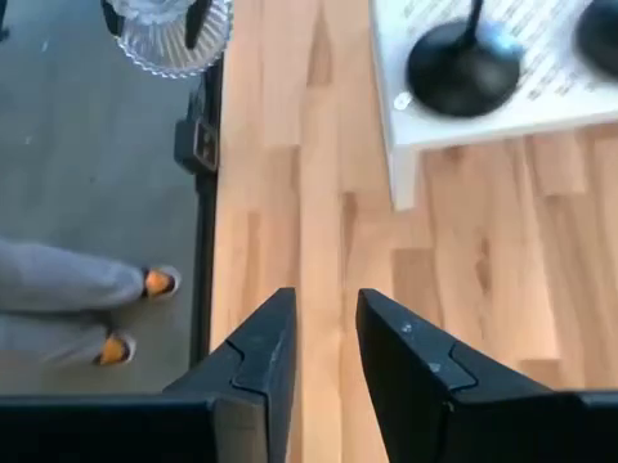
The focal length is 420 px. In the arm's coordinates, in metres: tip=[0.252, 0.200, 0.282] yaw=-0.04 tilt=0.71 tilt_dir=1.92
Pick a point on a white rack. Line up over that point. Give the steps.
White rack: at (564, 98)
Spot straight below the gripper: (405, 341)
Error right in the picture ≈ 0.112 m
Error up in the picture ≈ 0.137 m
Picture right, in the arm's axes = (cos(yaw), sin(yaw)) = (cos(-0.04), sin(-0.04)) = (0.999, -0.040)
Picture up, in the arm's axes = (-sin(yaw), cos(yaw)) = (0.040, 0.999)
Move = error right * picture right + error up * picture up = 0.112 * (0.999, -0.040) + 0.137 * (0.040, 0.999) = (0.117, 0.132) m
New position = tip + move = (0.252, 0.200) + (0.117, 0.132) = (0.369, 0.332) m
Distance to move = sqrt(0.117^2 + 0.132^2) = 0.176 m
Lined up to begin with (within 0.02 m)? 0.176 >= 0.02, so no
